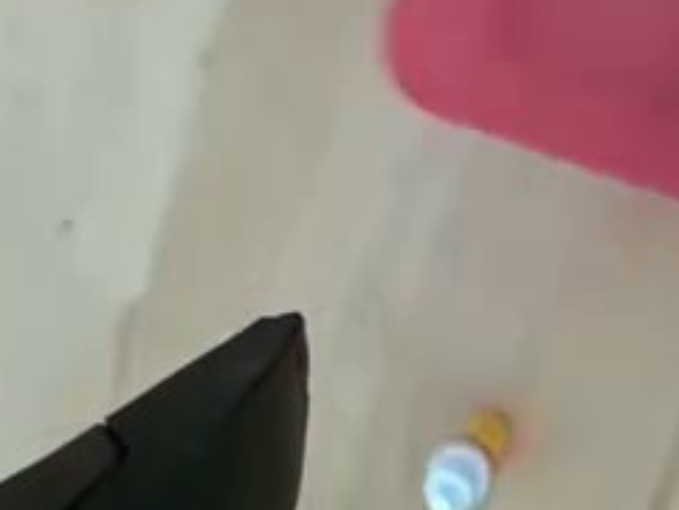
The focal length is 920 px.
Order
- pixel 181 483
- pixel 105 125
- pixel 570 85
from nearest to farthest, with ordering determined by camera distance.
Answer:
pixel 181 483 → pixel 570 85 → pixel 105 125

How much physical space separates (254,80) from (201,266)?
69mm

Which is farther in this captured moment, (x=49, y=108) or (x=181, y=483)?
(x=49, y=108)

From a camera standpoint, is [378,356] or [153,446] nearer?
[153,446]

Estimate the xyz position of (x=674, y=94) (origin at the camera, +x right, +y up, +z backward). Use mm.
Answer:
(98, 47, -256)

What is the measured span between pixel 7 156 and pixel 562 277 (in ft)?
0.682

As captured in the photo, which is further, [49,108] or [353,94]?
[49,108]

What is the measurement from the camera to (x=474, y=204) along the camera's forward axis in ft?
0.938

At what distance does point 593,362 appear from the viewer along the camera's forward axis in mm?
283

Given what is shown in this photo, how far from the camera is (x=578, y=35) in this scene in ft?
0.859

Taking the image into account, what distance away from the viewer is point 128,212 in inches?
13.18

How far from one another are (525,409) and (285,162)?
0.371 feet

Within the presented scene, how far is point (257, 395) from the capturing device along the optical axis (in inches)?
3.39

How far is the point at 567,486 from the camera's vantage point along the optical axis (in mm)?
296

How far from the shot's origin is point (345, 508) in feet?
1.079

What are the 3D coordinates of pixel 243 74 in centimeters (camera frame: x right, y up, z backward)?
(-3.1, 6.1, -30.6)

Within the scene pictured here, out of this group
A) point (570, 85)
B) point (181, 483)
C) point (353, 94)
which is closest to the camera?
point (181, 483)

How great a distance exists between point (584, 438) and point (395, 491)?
0.227ft

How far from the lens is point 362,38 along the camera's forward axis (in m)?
0.288

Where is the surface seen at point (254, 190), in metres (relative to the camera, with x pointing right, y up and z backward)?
(-0.028, 0.023, -0.314)

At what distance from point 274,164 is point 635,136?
119mm

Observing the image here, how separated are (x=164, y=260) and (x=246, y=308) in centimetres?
3.5

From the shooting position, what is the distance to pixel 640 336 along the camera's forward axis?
276 millimetres
